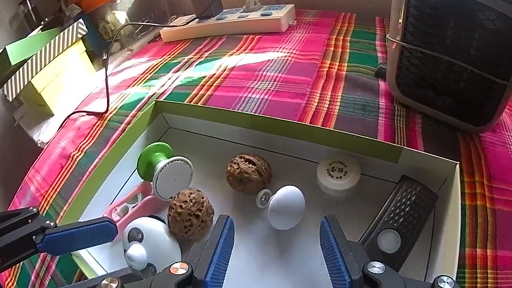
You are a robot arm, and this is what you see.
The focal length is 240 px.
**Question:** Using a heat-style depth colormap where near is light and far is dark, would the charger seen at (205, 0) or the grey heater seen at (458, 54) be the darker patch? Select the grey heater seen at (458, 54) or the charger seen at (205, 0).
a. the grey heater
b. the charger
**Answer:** b. the charger

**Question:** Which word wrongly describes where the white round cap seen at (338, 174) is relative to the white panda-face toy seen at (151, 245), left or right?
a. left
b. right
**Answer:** a. left

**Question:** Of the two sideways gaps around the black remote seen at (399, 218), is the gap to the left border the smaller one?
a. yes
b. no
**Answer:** b. no

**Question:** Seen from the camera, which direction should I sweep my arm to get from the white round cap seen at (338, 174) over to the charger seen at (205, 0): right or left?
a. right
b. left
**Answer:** b. left

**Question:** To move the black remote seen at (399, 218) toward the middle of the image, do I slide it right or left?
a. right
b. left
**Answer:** b. left

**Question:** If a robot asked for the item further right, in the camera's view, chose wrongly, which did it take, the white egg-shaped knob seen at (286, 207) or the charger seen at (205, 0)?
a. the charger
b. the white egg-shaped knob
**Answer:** a. the charger

